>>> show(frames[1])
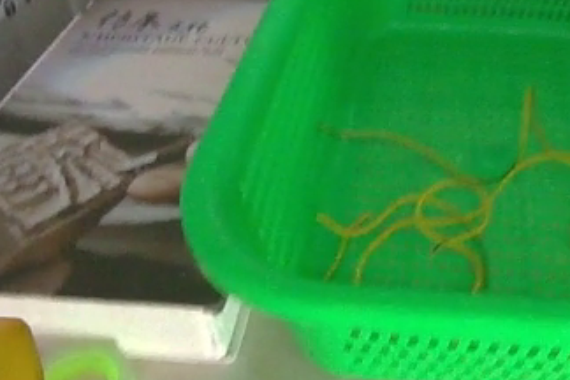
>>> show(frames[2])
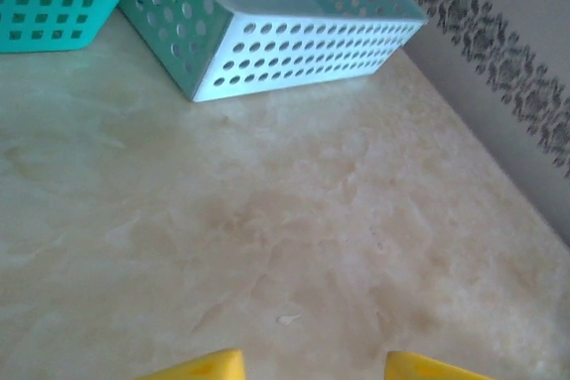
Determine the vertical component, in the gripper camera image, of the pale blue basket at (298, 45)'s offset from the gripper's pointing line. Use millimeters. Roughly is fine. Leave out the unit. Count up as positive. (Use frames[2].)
66
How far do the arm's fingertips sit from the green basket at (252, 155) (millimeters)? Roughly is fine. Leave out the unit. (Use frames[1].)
220
